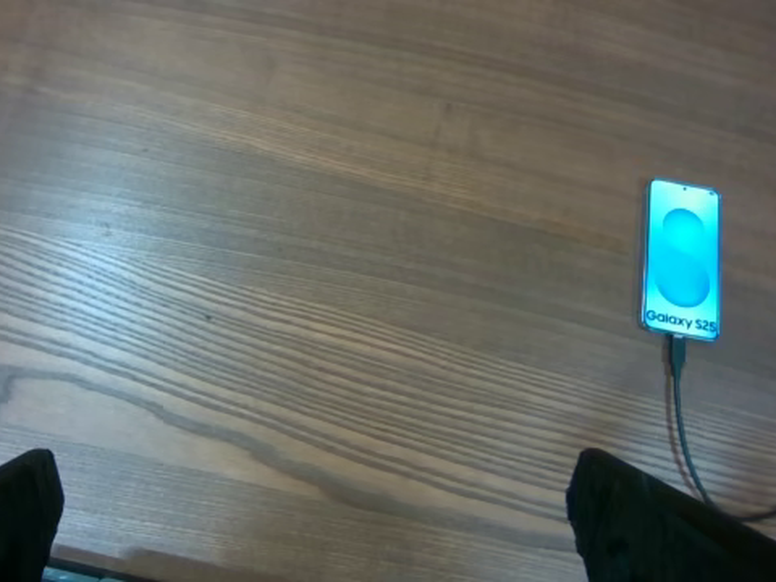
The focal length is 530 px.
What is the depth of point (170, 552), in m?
0.395
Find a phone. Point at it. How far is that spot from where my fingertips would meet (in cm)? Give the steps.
Where the fingertips would meet: at (314, 477), depth: about 9.5 cm
Phone: at (683, 204), depth: about 48.6 cm
Forward = object depth - fingertip depth = 48.6 - 9.5 = 39.1 cm
Right of the fingertips: about 34.1 cm
Down from the fingertips: about -11.6 cm
Distance = sqrt(forward^2 + right^2 + down^2) = sqrt(39.1^2 + 34.1^2 + (-11.6)^2) = 53.2 cm
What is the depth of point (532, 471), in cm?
42.7
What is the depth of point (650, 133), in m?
0.502
